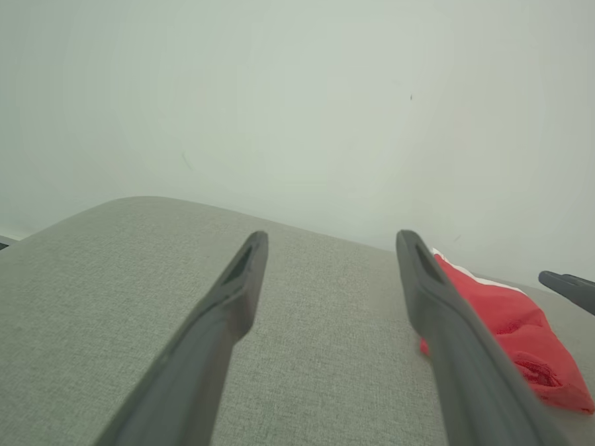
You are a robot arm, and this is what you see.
Q: What is the depth value of pixel 257,12, in cm? A rough figure will do. Digits only.
A: 55
Q: What is the depth value of pixel 288,77, in cm? A rough figure will do. Digits only.
A: 58
Q: What is the depth value of pixel 245,104, in cm? A rough figure will do. Digits only.
A: 61
Q: What is the depth value of pixel 235,43, in cm? A rough figure will do. Digits only.
A: 58
